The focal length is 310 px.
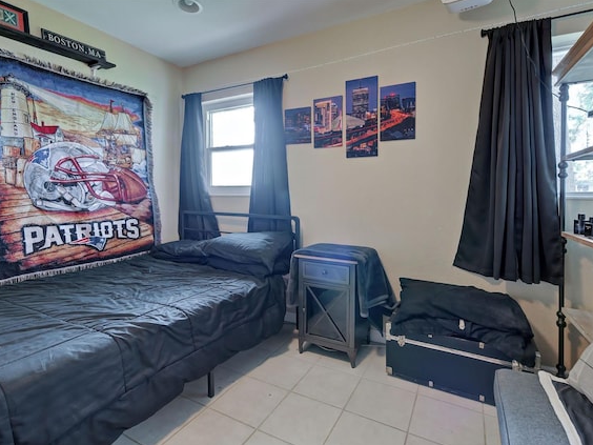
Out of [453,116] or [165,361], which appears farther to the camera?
[453,116]

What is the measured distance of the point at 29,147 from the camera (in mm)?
2224

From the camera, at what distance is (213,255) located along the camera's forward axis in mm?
2539

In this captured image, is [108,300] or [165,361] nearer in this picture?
[165,361]

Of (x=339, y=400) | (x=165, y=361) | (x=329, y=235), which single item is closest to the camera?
(x=165, y=361)

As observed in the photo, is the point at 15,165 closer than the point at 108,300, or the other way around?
the point at 108,300

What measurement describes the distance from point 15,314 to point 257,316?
4.18 ft

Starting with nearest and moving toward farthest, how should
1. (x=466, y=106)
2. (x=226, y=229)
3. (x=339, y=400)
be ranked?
(x=339, y=400), (x=466, y=106), (x=226, y=229)

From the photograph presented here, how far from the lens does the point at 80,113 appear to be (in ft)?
8.28

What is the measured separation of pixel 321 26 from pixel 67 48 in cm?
194

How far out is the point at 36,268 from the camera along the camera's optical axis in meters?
2.25

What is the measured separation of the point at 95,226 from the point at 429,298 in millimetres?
2630

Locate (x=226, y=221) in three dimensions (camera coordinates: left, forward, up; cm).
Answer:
(71, 319, 1)

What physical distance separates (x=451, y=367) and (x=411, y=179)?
4.14ft

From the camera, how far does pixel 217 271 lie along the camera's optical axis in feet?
7.98

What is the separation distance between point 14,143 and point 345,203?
2391 millimetres

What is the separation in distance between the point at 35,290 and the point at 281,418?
170cm

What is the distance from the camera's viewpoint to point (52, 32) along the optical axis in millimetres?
2308

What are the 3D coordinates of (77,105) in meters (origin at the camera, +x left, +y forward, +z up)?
(1.74, 2.50, 0.93)

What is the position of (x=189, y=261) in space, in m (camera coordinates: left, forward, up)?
(0.92, 2.70, -0.34)

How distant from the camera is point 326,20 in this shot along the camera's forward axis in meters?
2.44

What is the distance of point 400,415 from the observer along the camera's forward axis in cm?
166

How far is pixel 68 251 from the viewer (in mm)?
2443
